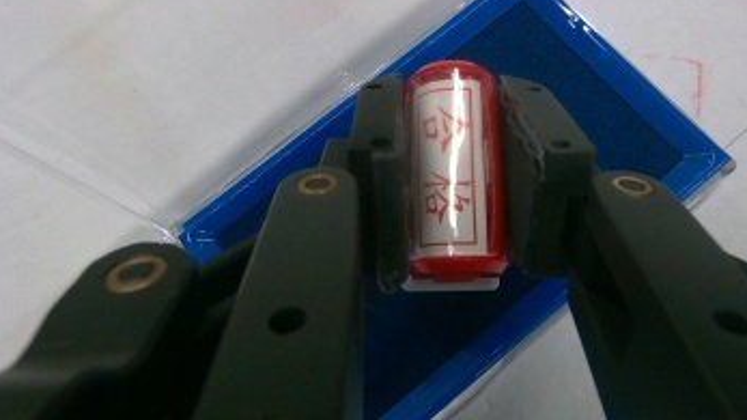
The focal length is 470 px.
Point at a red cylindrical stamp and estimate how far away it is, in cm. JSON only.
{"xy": [450, 91], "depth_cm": 10.5}
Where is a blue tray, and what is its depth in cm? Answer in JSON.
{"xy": [442, 334], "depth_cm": 12.1}
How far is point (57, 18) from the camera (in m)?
0.177
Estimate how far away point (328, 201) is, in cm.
7.6
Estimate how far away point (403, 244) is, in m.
0.090
